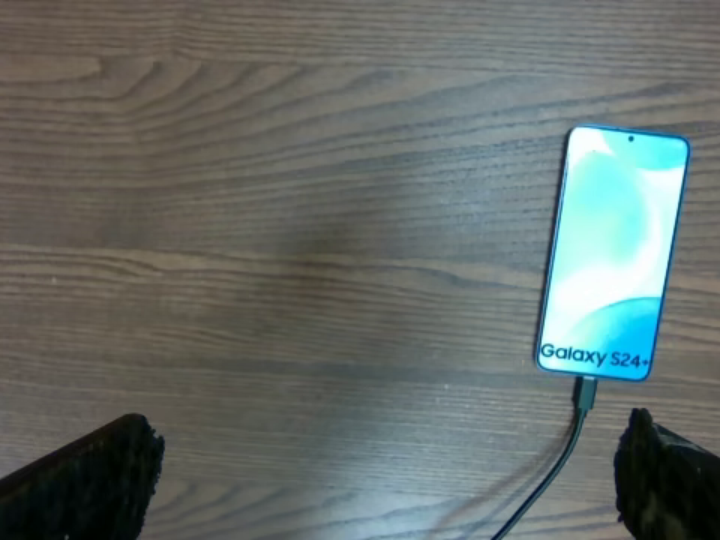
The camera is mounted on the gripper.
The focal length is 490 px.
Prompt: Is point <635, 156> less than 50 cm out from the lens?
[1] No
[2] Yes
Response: 2

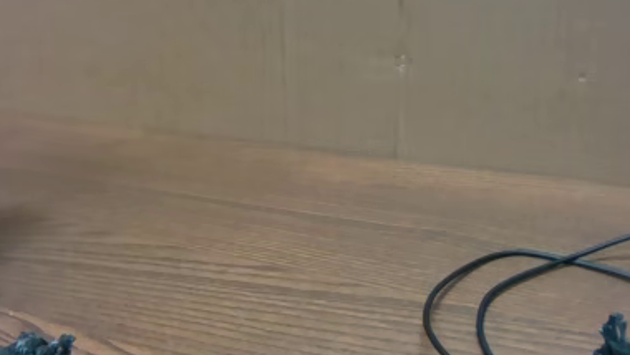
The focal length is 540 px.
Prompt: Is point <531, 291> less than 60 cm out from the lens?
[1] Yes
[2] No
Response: 1

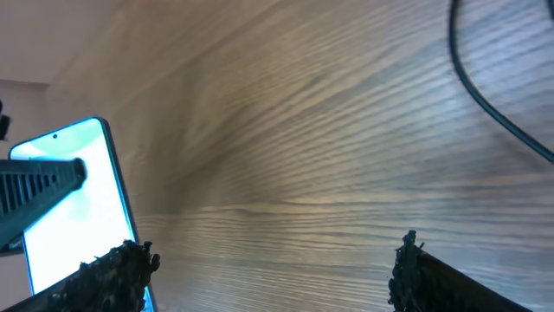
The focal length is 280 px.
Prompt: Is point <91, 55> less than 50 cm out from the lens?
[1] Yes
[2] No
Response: 2

